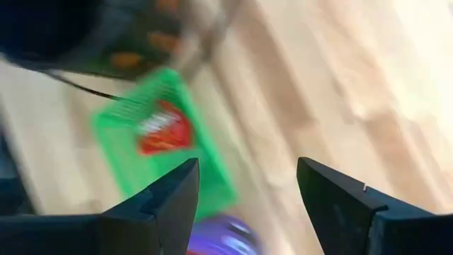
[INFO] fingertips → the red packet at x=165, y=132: 8 in.
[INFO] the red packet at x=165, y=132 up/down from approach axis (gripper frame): Down 2 in.
